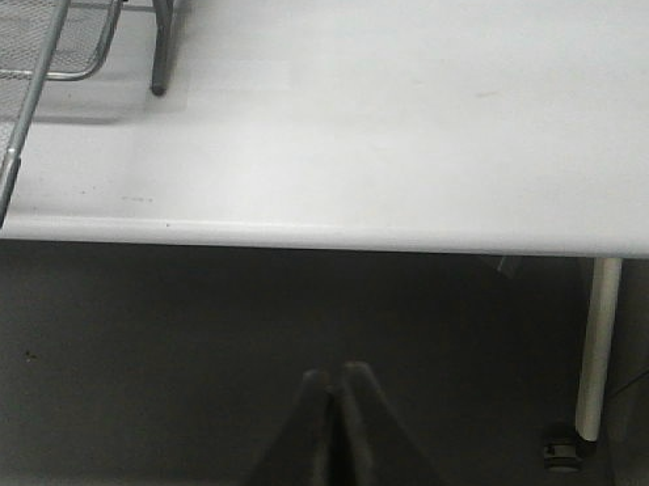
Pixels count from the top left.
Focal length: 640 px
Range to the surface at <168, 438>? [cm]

109.1cm

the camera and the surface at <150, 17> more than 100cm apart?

No

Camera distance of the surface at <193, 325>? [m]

1.174m

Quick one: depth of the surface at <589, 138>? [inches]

18.5in

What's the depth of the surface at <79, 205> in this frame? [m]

0.442m

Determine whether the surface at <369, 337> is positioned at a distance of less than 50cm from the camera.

No

